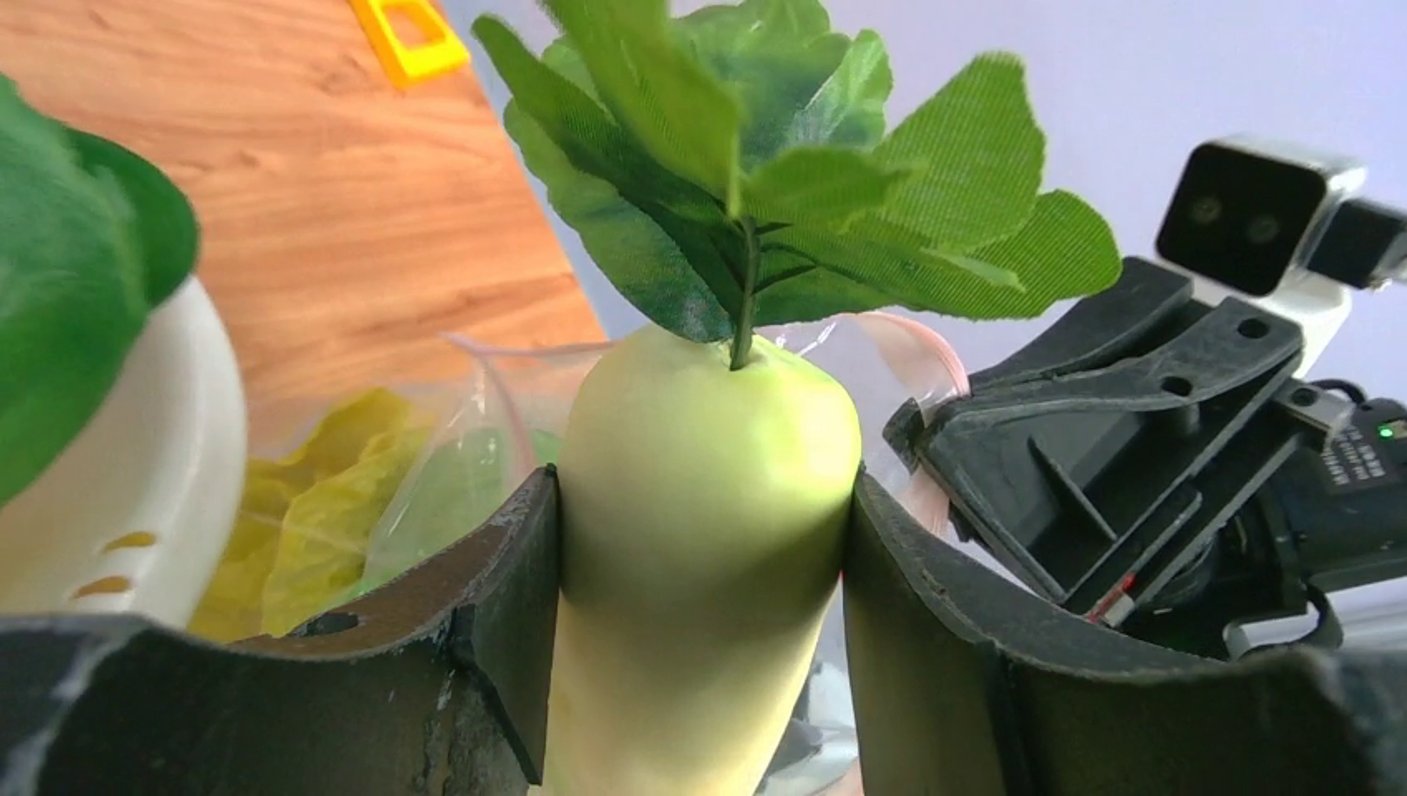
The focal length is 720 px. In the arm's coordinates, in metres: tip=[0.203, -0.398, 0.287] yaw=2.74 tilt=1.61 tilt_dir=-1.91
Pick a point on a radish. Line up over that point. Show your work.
Radish: pixel (705, 481)
Where the gripper would land: (95, 731)
Offset right in the picture ≈ -0.024 m (measured in the arm's xy plane; from this camera angle, the point appears right of the landing spot)
Offset up in the picture ≈ -0.019 m (measured in the arm's xy plane; from this camera angle, the point appears above the landing spot)
Picture right, in the arm's axes = (cos(yaw), sin(yaw)) = (cos(2.74), sin(2.74)) = (-0.920, 0.391)
Picture up, in the arm's axes = (-sin(yaw), cos(yaw)) = (-0.391, -0.920)
Move = offset right * picture right + offset up * picture up = -0.024 * (-0.920, 0.391) + (-0.019) * (-0.391, -0.920) = (0.030, 0.008) m
Goal = tip + move = (0.203, -0.398) + (0.030, 0.008) = (0.233, -0.390) m
Length of the move = sqrt(0.030^2 + 0.008^2) = 0.031 m
Already lined up (within 0.02 m)? 0.031 >= 0.02, so no
